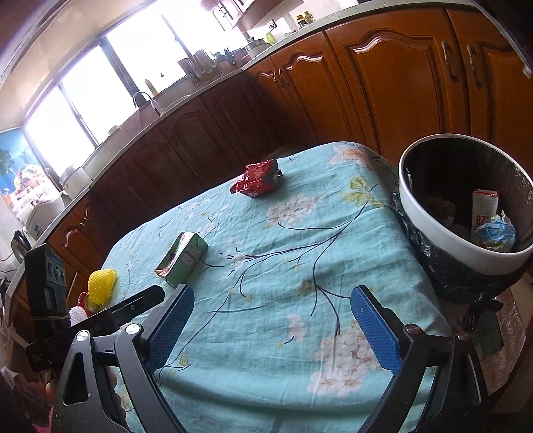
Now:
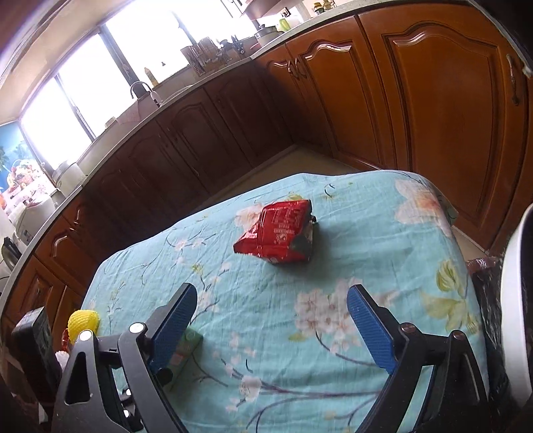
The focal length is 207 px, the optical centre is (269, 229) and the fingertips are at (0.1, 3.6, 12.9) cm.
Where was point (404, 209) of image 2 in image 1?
[335, 158]
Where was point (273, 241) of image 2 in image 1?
[253, 178]
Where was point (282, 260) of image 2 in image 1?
[258, 190]
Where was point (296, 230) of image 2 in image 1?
[266, 171]
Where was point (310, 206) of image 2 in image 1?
[277, 163]
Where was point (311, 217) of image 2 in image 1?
[277, 170]
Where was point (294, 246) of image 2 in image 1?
[265, 179]
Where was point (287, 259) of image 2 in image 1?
[261, 190]
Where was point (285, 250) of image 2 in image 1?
[259, 181]
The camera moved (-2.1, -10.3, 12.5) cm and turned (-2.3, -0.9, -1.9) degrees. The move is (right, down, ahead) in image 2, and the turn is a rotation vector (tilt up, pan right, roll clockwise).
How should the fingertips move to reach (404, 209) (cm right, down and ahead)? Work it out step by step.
In image 1: (335, 158)
Lens distortion: too large to triangulate
Depth by eye ~ 17.5 cm
Right of the camera ~ 13.6 cm
Down from the camera ~ -2.0 cm
Offset = (right, down, depth) - fingertips = (13.6, -2.0, 17.5) - (0.1, 3.6, 12.9) = (13.5, -5.6, 4.6) cm
Between the fingers? no
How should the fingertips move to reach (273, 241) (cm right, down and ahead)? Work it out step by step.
In image 1: (253, 178)
Lens distortion: small
Without the rotation = (253, 178) rotated by (2.3, 0.9, 1.9) degrees = (258, 169)
Disparity in y = 169 - 241 = -72 px
Pixels from centre = 169 - 229 = -60 px
Depth = (focal length * move down - pixels from centre * move ahead) / disparity = (207 * (-10.3) - (-60) * 12.5) / (-72) = (-2132.1 - (-750)) / (-72) = -1382.1 / (-72) = 19.2 cm
Right of the camera = (x - centre x) * depth / focal length = (273 - 269) * 19.2 / 207 = 0.4 cm
Down from the camera = (y - centre y) * depth / focal length = (241 - 229) * 19.2 / 207 = 1.1 cm
Offset = (right, down, depth) - fingertips = (0.4, 1.1, 19.2) - (0.1, 3.6, 12.9) = (0.3, -2.5, 6.3) cm
Between the fingers? no
